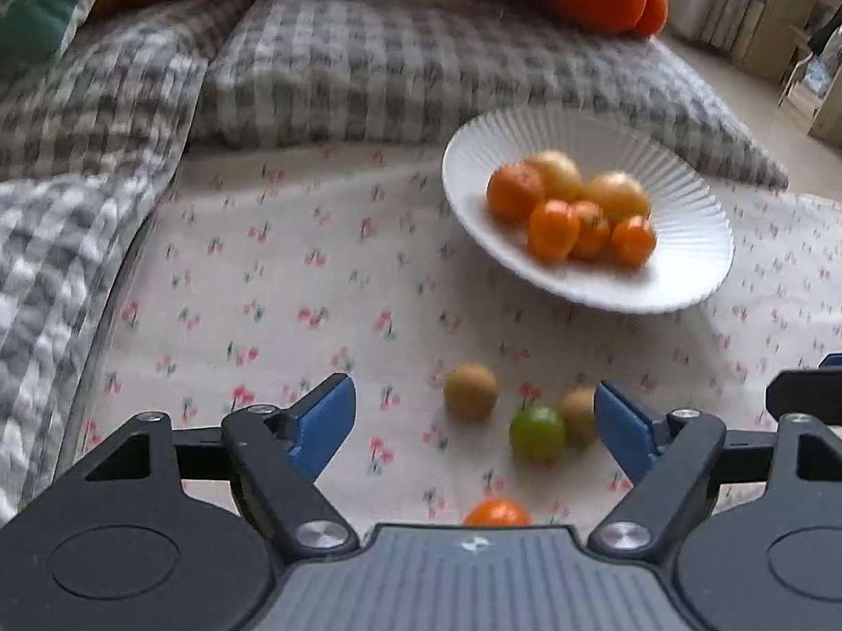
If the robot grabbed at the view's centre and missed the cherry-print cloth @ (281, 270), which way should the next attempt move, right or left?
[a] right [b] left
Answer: b
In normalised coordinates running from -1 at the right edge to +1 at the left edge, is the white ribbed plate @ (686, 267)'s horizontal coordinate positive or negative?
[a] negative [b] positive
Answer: a
